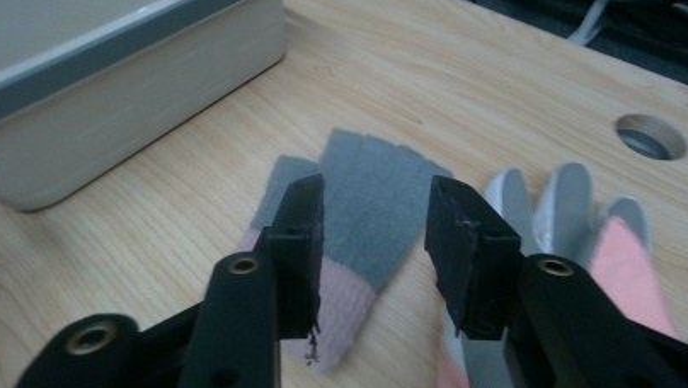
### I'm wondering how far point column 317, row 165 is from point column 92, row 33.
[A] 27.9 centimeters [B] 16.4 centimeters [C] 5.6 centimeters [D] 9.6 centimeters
A

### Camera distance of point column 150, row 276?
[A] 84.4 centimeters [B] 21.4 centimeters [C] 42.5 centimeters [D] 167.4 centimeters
B

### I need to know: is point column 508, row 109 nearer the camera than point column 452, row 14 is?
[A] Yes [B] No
A

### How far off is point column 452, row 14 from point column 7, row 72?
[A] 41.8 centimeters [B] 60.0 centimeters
A

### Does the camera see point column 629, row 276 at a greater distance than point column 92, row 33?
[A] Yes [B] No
B

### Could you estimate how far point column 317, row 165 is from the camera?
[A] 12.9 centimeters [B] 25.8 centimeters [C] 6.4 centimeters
B

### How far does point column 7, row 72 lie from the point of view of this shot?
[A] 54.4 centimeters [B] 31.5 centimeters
B

